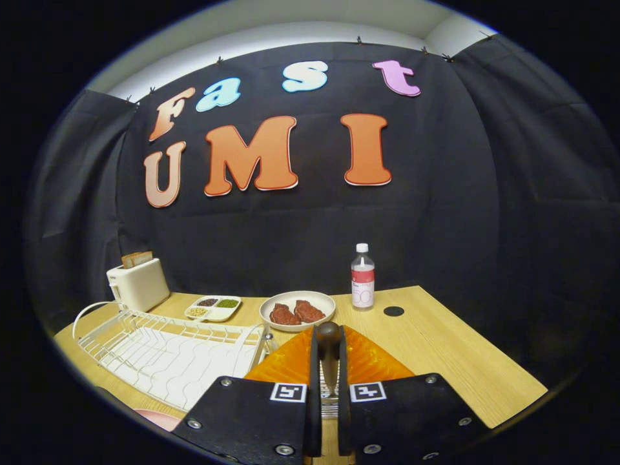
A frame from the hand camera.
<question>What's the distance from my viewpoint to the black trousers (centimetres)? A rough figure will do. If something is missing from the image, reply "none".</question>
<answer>none</answer>
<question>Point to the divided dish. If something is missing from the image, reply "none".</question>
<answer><213, 308></answer>
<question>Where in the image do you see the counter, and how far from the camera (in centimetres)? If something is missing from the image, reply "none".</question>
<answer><456, 349>, 25 centimeters</answer>
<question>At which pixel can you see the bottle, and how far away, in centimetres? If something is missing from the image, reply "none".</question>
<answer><362, 276>, 47 centimeters</answer>
